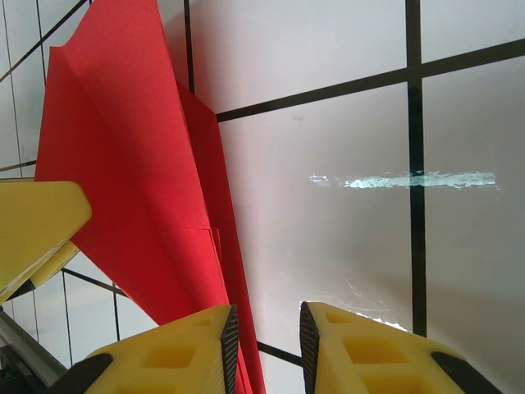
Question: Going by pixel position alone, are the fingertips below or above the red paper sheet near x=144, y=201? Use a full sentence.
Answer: In the camera image, the fingertips are below the red paper sheet near x=144, y=201.

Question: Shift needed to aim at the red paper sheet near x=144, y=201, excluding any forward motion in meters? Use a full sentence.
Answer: The horizontal and vertical correction to target the red paper sheet is 0.058 meters to the left and 0.003 meters up.

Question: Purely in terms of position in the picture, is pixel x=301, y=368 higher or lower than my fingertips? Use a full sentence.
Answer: In the picture, pixel x=301, y=368 appears lower than the fingertips.

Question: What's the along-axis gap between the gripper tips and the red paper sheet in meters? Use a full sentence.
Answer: Moving straight along its axis, the tool tip reaches the level of the red paper sheet after 0.070 meters.

